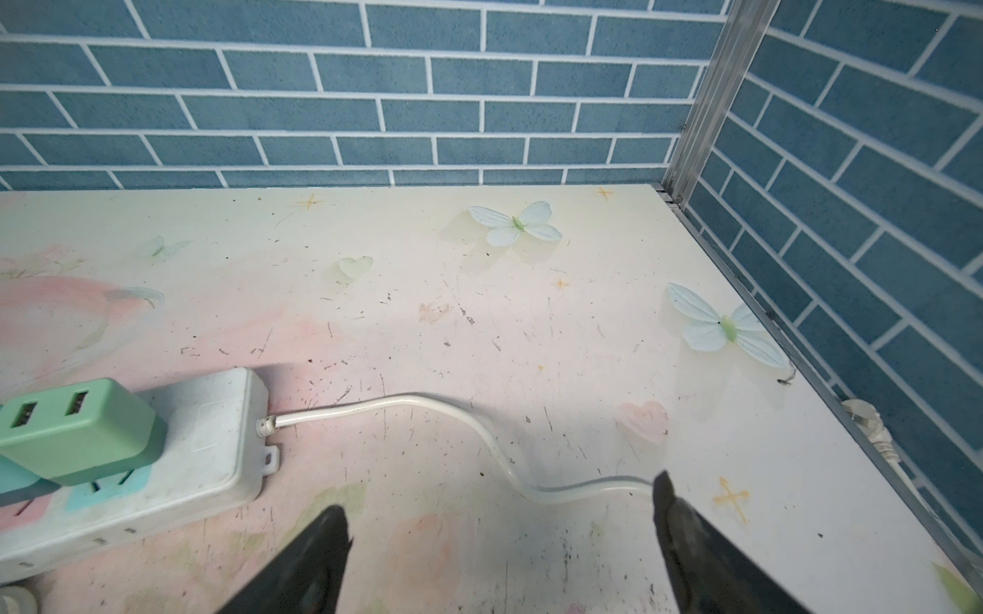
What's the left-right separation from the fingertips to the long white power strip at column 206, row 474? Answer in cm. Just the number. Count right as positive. -15.8
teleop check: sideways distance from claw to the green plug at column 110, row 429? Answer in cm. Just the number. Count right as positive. -18.4
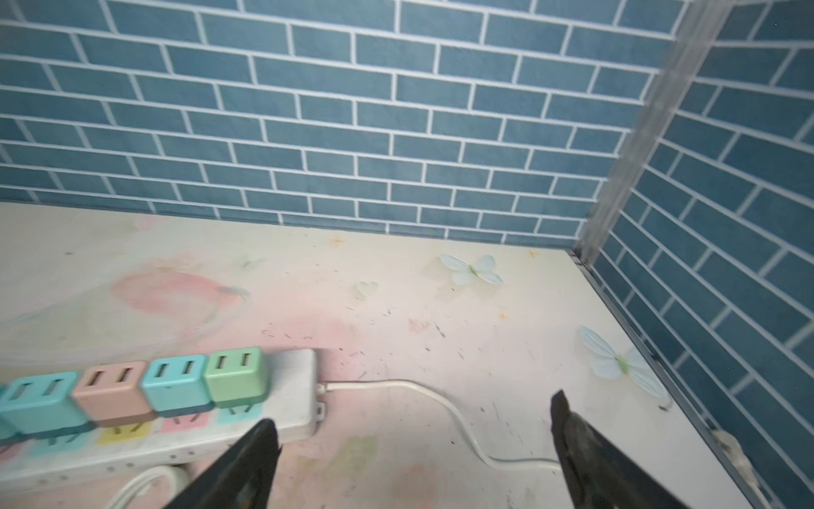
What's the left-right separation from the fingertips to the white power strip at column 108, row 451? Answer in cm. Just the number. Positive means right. -23.8
